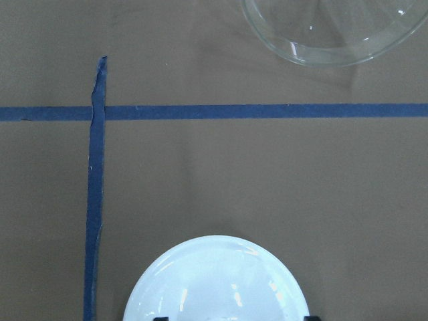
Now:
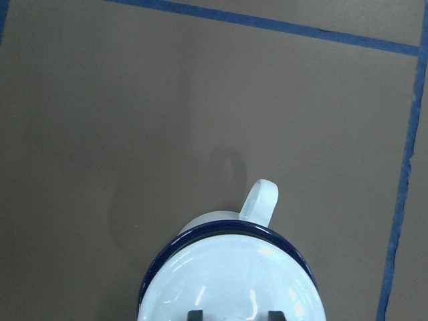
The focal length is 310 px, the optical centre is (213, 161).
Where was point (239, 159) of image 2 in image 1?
out of view
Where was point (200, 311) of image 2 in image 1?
moved
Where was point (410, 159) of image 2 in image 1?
out of view
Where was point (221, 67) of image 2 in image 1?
[415, 178]
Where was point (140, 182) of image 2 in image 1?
out of view
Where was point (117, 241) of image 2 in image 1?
out of view
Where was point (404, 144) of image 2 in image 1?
out of view
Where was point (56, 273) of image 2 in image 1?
out of view
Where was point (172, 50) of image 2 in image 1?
[344, 168]
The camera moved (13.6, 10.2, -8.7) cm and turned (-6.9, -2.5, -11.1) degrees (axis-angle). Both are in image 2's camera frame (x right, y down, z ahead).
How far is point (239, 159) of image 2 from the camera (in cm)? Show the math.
Same point in image 1: out of view, so can't triangulate
Depth by eye: about 29.0 cm
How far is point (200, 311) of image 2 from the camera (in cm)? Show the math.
Same point in image 1: it moved, so can't triangulate
Depth by eye: about 16.4 cm
